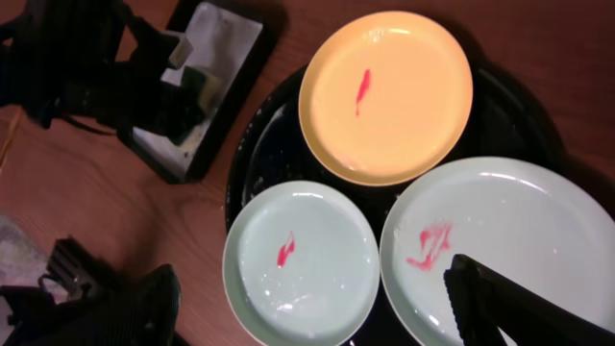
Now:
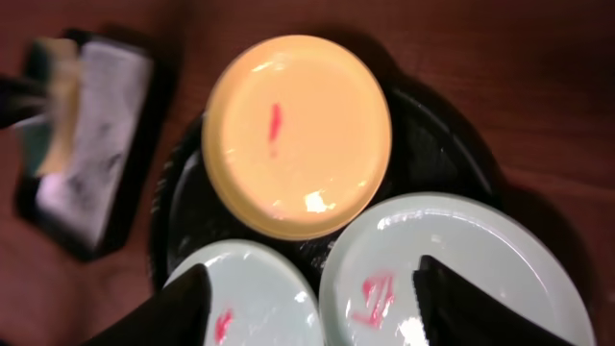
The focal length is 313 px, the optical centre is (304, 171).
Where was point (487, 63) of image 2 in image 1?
[569, 57]
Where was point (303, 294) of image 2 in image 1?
[364, 236]
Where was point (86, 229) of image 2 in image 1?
[173, 160]
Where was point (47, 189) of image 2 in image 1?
hidden
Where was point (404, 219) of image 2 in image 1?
[471, 179]
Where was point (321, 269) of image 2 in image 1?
[385, 214]
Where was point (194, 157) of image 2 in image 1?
[282, 109]
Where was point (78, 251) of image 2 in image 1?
[165, 176]
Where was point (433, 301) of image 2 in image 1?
on the gripper
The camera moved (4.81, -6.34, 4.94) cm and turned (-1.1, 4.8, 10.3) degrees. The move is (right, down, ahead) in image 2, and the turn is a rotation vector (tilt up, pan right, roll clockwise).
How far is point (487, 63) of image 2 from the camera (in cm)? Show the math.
In image 1: (569, 57)
Lens distortion: small
Corrected for the turn = (569, 57) rotated by (1.1, -4.8, -10.3) degrees = (506, 16)
Disparity in y = 16 − 63 = -47 px
Pixels from centre = 16 − 171 = -155 px
Depth = (focal length × move down − pixels from centre × move ahead) ÷ disparity = (313 × (-6.34) − (-155) × 4.94) ÷ (-47) = (-1984.42 − (-765.7)) ÷ (-47) = -1218.72 ÷ (-47) = 25.9 cm
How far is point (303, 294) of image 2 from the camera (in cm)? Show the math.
In image 1: (364, 236)
Lens distortion: small
Corrected for the turn = (364, 236) rotated by (1.1, -4.8, -10.3) degrees = (347, 220)
Disparity in y = 220 − 294 = -74 px
Pixels from centre = 220 − 171 = 49 px
Depth = (focal length × move down − pixels from centre × move ahead) ÷ disparity = (313 × (-6.34) − 49 × 4.94) ÷ (-74) = (-1984.42 − 242.06) ÷ (-74) = -2226.48 ÷ (-74) = 30.1 cm
